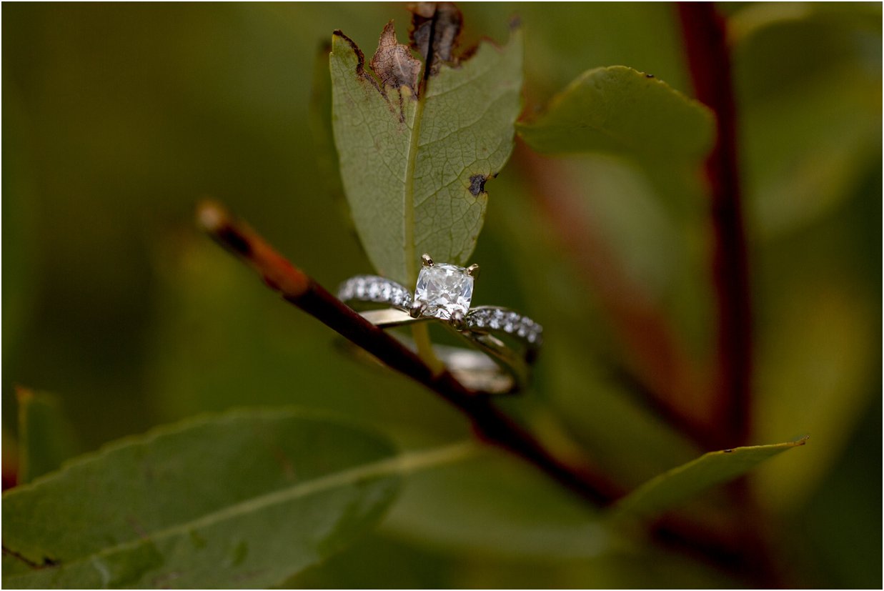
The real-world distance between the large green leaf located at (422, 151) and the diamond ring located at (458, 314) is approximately 16 millimetres.
